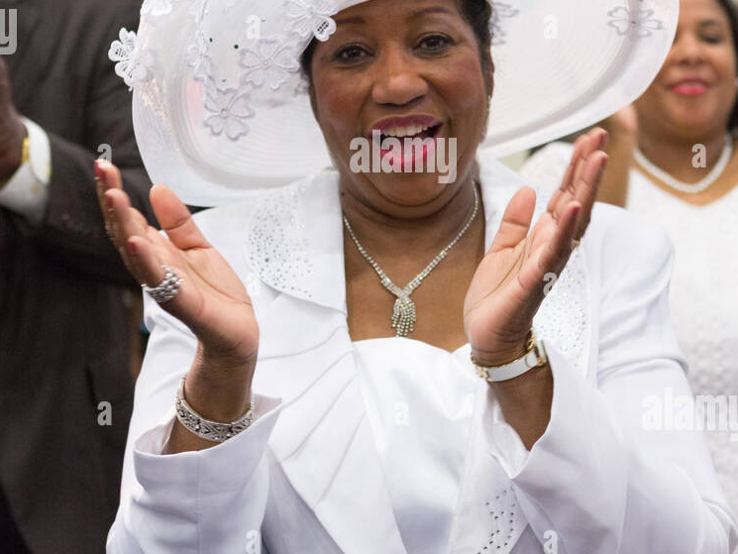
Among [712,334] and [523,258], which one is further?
[712,334]

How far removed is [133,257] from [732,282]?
1419mm

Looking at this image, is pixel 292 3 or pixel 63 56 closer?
pixel 292 3

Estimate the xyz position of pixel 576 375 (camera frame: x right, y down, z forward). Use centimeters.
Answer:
(22, 10, 151)

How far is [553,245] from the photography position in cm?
140

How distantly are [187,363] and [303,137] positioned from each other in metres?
0.46

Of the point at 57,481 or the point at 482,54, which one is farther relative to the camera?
the point at 57,481

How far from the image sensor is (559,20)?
1.93 metres

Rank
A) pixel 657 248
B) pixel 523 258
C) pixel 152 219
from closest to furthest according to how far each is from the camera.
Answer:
pixel 523 258, pixel 657 248, pixel 152 219

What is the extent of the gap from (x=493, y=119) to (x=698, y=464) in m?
0.61

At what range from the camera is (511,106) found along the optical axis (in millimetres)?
2027

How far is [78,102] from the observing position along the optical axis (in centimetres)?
260

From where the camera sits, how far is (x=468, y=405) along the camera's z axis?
5.46 ft

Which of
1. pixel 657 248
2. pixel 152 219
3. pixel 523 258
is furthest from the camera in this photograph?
pixel 152 219

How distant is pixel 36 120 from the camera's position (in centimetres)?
260

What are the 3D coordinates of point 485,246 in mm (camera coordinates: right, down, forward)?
(150, -39, 1808)

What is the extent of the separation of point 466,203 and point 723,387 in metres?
0.84

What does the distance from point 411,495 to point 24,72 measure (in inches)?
52.5

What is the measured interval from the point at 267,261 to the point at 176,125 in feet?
0.78

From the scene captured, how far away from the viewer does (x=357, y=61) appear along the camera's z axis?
1.72 meters

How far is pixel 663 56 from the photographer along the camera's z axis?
1878 mm

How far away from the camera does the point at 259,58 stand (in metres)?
1.74

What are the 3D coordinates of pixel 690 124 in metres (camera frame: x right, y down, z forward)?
(0.61, -0.29, 2.67)
